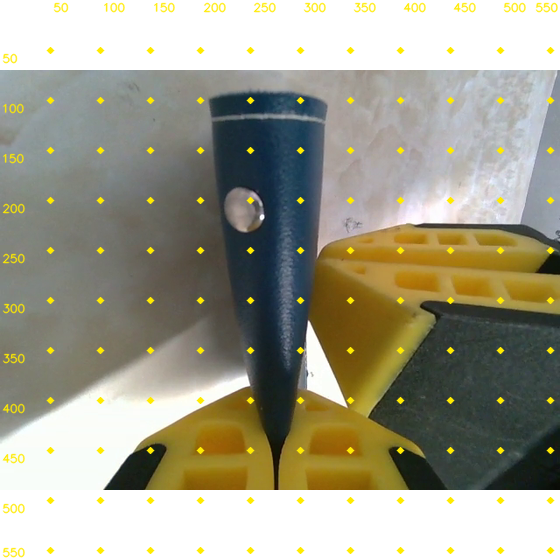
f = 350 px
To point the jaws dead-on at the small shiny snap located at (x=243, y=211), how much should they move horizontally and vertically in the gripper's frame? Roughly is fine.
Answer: Aligning the claw with the small shiny snap located at (x=243, y=211) in the tool frame takes 0 inches left and 2 inches up.
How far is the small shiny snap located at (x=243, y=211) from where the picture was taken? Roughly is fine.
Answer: The camera's distance to the small shiny snap located at (x=243, y=211) comes out to 2 inches.
